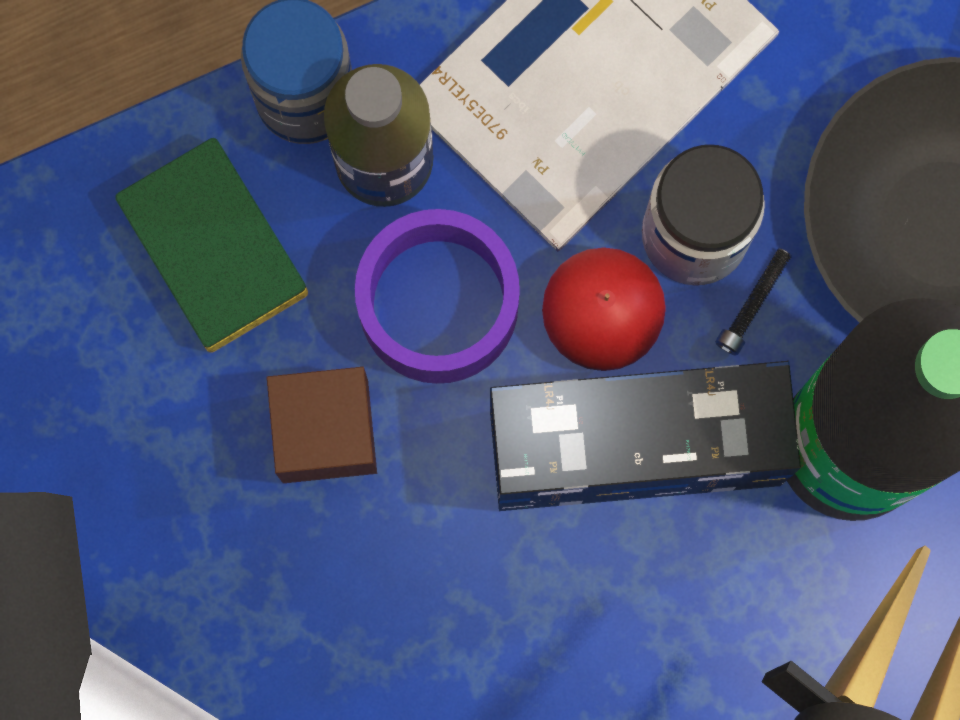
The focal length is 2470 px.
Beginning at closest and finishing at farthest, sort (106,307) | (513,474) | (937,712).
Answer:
(937,712) → (513,474) → (106,307)

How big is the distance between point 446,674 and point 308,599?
0.296 ft

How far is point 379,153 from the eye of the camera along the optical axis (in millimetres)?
1347

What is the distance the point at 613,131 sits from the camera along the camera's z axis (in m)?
1.451

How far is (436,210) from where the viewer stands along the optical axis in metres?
1.404

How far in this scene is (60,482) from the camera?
4.687 feet

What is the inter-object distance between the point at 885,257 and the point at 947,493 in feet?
0.467

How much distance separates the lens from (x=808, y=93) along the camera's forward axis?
1464mm

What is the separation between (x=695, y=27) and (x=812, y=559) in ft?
1.053

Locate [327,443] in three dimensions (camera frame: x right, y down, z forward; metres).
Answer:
(-0.085, 0.047, 1.377)

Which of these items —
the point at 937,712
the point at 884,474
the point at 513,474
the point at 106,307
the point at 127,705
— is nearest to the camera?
the point at 127,705

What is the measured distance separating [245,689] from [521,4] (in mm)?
433

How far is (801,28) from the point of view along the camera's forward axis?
147.1 centimetres

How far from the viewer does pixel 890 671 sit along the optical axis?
4.629ft

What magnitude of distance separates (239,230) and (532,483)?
238mm

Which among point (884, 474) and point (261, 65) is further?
point (261, 65)

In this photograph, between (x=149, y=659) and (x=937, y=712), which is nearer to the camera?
(x=937, y=712)

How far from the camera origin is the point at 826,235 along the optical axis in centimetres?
142.3

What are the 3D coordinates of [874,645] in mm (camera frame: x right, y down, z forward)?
(170, 123, 1062)

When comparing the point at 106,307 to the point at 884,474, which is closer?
the point at 884,474

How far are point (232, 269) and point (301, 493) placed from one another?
0.135m

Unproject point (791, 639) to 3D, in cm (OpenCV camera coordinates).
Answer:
(17.9, 16.0, 141.4)

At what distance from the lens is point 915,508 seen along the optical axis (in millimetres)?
1426
